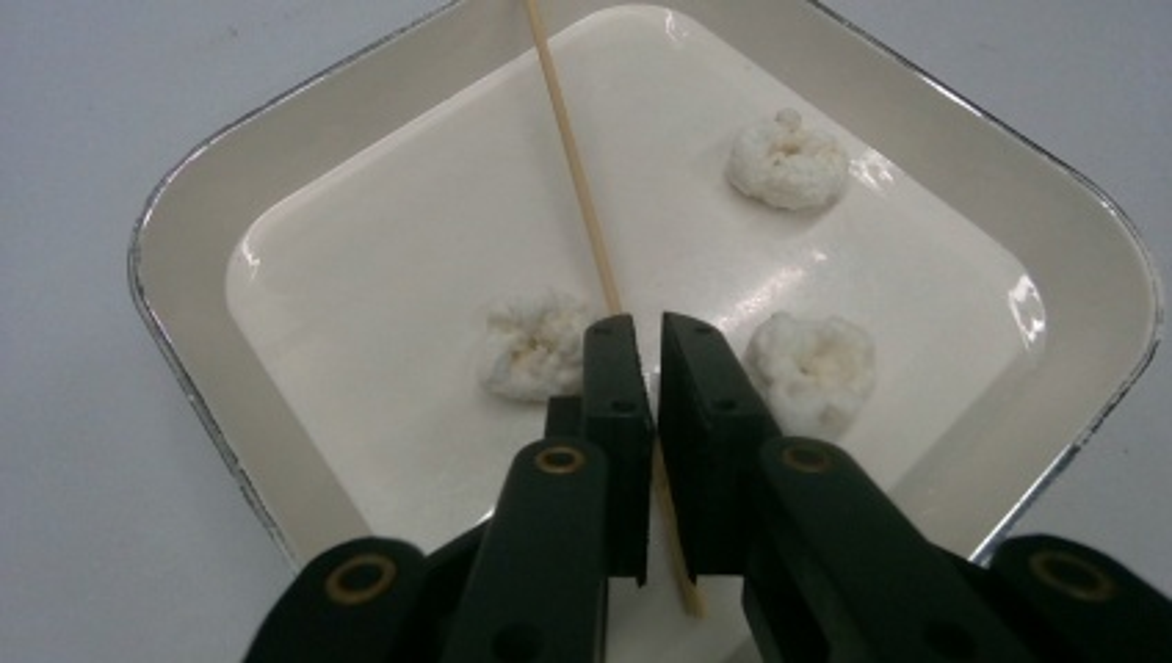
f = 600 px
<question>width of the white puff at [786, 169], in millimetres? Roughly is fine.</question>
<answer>23 millimetres</answer>
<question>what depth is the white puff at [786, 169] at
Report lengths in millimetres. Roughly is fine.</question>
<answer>124 millimetres</answer>
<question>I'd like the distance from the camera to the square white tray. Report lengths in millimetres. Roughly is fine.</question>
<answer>135 millimetres</answer>
